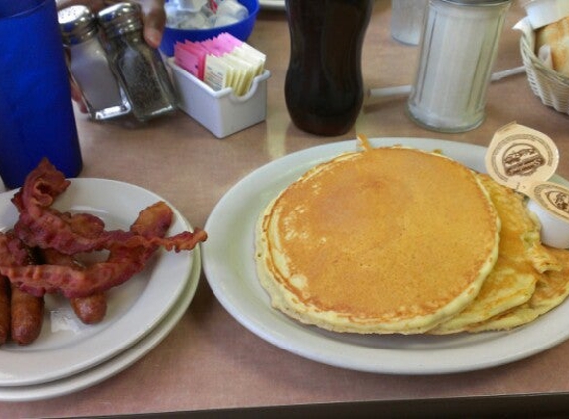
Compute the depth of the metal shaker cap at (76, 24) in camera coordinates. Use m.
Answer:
In camera coordinates, the metal shaker cap at (76, 24) has a depth of 0.685 m.
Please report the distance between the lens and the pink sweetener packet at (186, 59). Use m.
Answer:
The distance between the lens and the pink sweetener packet at (186, 59) is 0.738 m.
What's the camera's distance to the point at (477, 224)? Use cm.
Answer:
From where the picture was taken, the point at (477, 224) is about 58.9 cm away.
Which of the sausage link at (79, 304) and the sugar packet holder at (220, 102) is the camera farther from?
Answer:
In this photo, of the sausage link at (79, 304) and the sugar packet holder at (220, 102), the more distant one is the sugar packet holder.
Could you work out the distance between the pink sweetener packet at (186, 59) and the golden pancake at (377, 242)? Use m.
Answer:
The distance of the pink sweetener packet at (186, 59) from the golden pancake at (377, 242) is about 0.264 m.
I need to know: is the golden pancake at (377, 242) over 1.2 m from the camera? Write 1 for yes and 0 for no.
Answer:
0
